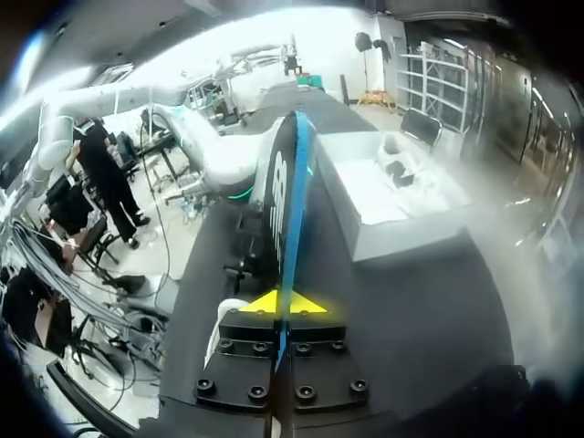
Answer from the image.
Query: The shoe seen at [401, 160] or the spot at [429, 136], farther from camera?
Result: the spot at [429, 136]
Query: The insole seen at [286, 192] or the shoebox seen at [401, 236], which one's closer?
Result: the insole
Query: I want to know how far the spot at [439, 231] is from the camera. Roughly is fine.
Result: 12 in
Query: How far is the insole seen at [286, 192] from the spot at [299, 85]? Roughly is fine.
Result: 103 in
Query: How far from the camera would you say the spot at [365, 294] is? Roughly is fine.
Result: 12 in
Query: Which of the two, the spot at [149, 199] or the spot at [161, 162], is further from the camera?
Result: the spot at [161, 162]
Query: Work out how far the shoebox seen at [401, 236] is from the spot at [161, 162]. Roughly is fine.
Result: 150 in
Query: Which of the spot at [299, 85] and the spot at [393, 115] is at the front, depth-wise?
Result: the spot at [299, 85]
